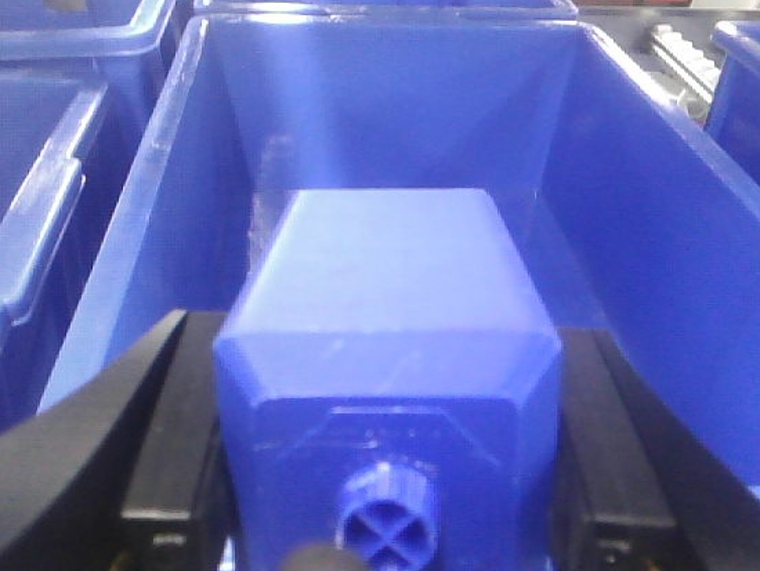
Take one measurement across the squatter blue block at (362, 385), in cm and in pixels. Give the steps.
Real size ≈ 4.2 cm
Edges: (219, 385), (557, 385)
Apparent size = 557 − 219 = 338 px
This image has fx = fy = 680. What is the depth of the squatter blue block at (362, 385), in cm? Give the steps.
Depth = focal length × real size / apparent size = 680 × 4.2 / 338 = 8.4 cm
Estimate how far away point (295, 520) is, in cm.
8.4
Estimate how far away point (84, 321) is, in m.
0.271
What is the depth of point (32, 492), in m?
0.066
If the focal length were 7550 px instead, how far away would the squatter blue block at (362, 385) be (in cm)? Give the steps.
Depth = focal length × real size / apparent size = 7550 × 4.2 / 338 = 93.8 cm
